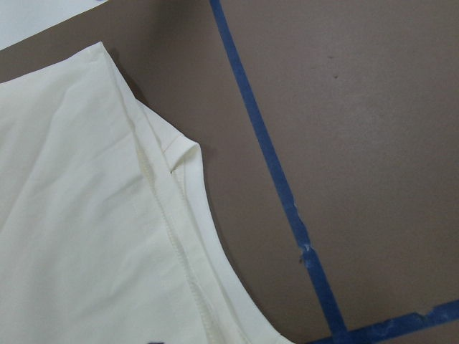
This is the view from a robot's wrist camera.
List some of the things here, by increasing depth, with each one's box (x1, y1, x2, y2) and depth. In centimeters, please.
1. blue tape: [308, 300, 459, 344], 19.5 cm
2. blue tape: [210, 0, 353, 344], 21.4 cm
3. white cloth: [0, 43, 290, 344], 27.3 cm

